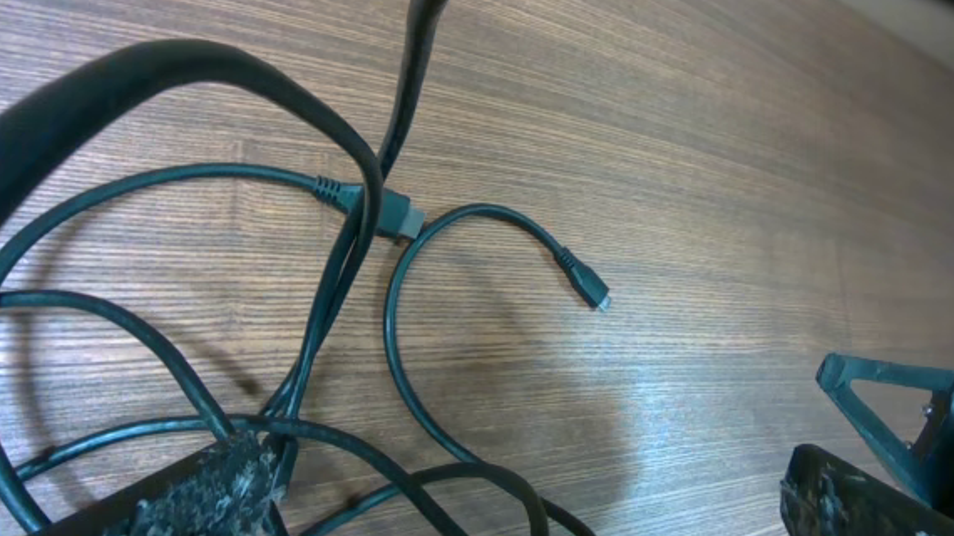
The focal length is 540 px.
Q: If the gripper moves 9 centimeters in the direction it points, is it still short of the small plug located at x=588, y=283, or not? True or false?
A: true
Q: Tell me the sideways offset of the small plug located at x=588, y=283 relative to the end effector. Give it in centimetres. Number only. Positive means right.
A: 3.3
